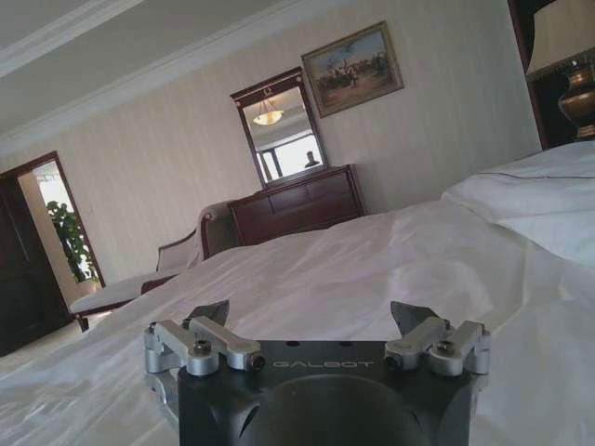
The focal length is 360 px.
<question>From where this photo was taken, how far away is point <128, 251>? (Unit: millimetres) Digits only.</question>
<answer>4248</answer>
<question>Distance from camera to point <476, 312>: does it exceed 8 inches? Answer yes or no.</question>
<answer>Yes</answer>
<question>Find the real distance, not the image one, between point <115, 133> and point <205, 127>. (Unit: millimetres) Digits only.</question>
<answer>1104</answer>
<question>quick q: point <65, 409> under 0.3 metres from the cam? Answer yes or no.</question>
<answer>No</answer>
